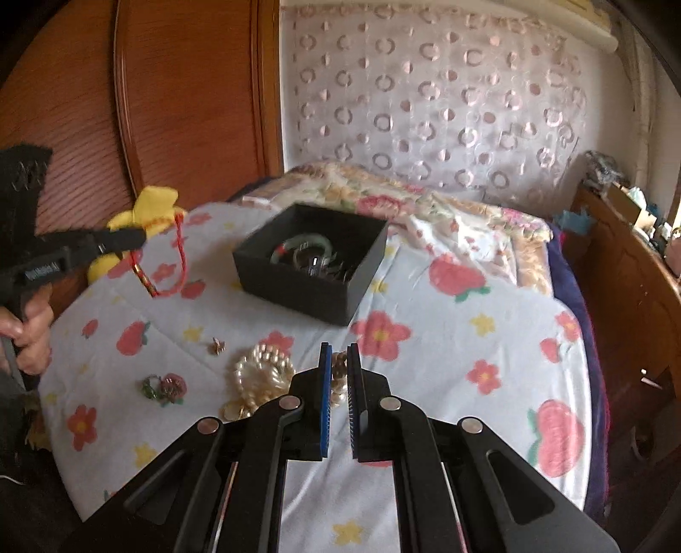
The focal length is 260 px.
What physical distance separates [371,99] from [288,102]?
2.397ft

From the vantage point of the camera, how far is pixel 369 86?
4.992 ft

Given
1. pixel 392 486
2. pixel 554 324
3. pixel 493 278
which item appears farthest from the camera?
pixel 493 278

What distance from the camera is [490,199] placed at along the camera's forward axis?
1.697 m

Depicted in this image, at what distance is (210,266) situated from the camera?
320mm

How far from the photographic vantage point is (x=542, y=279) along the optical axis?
71.7cm

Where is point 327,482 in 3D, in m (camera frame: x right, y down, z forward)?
(-0.008, 0.135, 0.144)

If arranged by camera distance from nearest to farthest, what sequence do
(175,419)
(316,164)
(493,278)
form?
(175,419)
(493,278)
(316,164)

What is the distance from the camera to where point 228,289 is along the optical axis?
0.288 m

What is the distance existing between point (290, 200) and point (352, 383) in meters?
1.035

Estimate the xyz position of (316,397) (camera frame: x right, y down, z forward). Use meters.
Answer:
(-0.008, 0.037, 0.083)

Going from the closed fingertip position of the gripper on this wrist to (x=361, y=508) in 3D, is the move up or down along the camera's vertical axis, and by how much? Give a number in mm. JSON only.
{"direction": "down", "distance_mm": 112}

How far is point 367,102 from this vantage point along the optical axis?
1.617m

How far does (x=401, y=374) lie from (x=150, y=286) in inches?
8.71

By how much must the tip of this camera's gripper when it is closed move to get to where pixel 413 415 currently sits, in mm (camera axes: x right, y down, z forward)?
(22, 3, -57)

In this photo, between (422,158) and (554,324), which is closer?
(554,324)

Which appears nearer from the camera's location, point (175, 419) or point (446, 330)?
point (175, 419)

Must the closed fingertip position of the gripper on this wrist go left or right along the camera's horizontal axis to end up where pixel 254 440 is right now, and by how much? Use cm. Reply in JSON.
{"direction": "left", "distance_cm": 2.4}

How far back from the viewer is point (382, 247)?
0.298 metres

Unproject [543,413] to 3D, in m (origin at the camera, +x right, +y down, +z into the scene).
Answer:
(0.188, 0.117, 0.165)

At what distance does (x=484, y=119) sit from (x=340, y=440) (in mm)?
2016

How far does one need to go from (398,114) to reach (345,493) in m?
2.073

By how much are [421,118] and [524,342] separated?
1.884 meters

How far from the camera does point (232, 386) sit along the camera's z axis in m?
0.198

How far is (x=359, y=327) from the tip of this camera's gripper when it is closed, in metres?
0.122

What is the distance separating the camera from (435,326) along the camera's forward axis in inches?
9.81

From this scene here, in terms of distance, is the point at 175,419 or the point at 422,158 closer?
the point at 175,419
